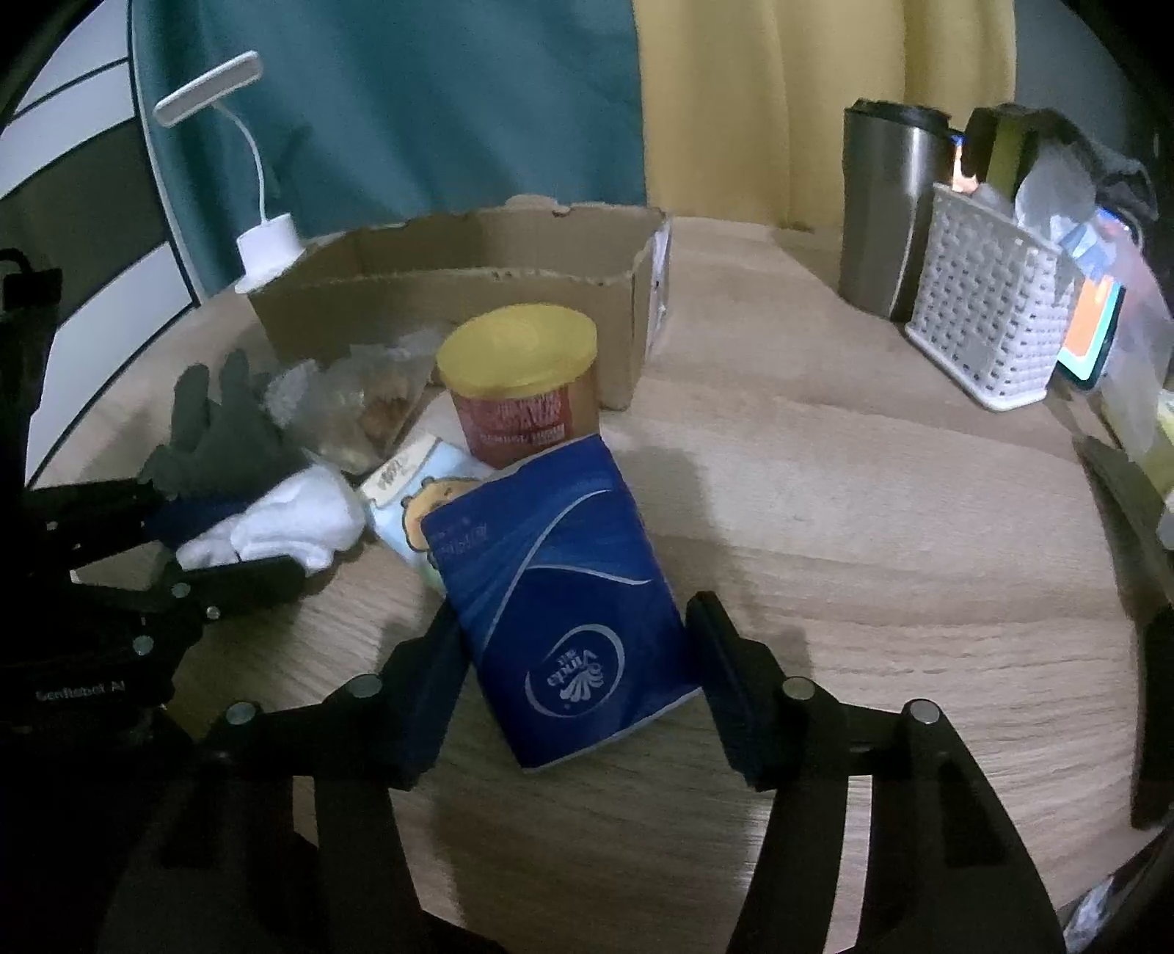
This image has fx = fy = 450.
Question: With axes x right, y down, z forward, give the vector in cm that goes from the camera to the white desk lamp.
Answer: [-42.2, -31.5, 44.3]

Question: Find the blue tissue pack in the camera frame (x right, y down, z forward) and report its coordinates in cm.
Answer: [-0.7, 2.3, 10.5]

